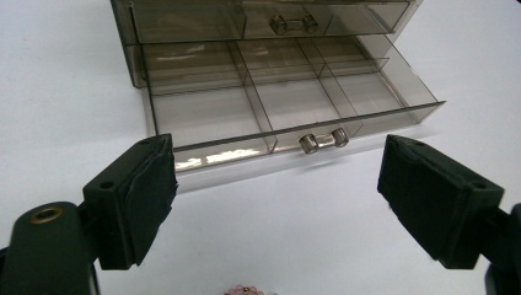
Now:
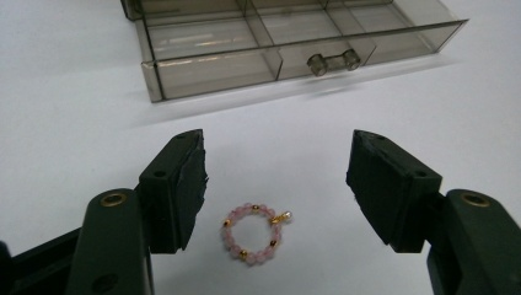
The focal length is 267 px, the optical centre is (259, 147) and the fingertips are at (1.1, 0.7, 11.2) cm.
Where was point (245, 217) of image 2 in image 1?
out of view
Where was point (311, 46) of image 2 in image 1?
[304, 130]
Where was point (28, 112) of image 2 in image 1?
[37, 186]
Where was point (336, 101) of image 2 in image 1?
[324, 176]
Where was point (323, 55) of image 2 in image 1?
[314, 135]
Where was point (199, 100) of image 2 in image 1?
[198, 174]
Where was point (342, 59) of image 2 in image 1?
[331, 138]
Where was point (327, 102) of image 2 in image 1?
[316, 177]
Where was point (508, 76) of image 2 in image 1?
[481, 149]
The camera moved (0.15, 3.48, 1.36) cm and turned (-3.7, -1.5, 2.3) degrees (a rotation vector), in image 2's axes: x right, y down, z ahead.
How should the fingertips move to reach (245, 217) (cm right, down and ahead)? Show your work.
In image 1: out of view, so can't triangulate
Depth by eye ≈ 12.0 cm
Right of the camera = (x - centre x) · depth / focal length = (245 - 259) · 12.0 / 267 = -0.6 cm
Down from the camera = (y - centre y) · depth / focal length = (217 - 147) · 12.0 / 267 = 3.1 cm
From the fingertips = (right, down, depth) - fingertips = (-0.6, 3.1, 12.0) - (1.1, 0.7, 11.2) = (-1.7, 2.4, 0.8) cm
Between the fingers? no
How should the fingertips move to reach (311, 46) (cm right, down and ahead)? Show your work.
In image 1: (304, 130)
Lens distortion: small
Without the rotation = (304, 130) rotated by (3.7, 1.5, -2.3) degrees = (310, 111)
Disparity in y = 111 - 46 = 65 px
Pixels from centre = 111 - 147 = -36 px
Depth = (focal length · move down - pixels from centre · move ahead) / disparity = (267 · 3.48 - (-36) · 1.36) / 65 = (929.16 - (-48.96)) / 65 = 978.12 / 65 = 15.0 cm
Right of the camera = (x - centre x) · depth / focal length = (311 - 259) · 15.0 / 267 = 2.9 cm
Down from the camera = (y - centre y) · depth / focal length = (46 - 147) · 15.0 / 267 = -5.7 cm
From the fingertips = (right, down, depth) - fingertips = (2.9, -5.7, 15.0) - (1.1, 0.7, 11.2) = (1.8, -6.4, 3.8) cm
Between the fingers? no
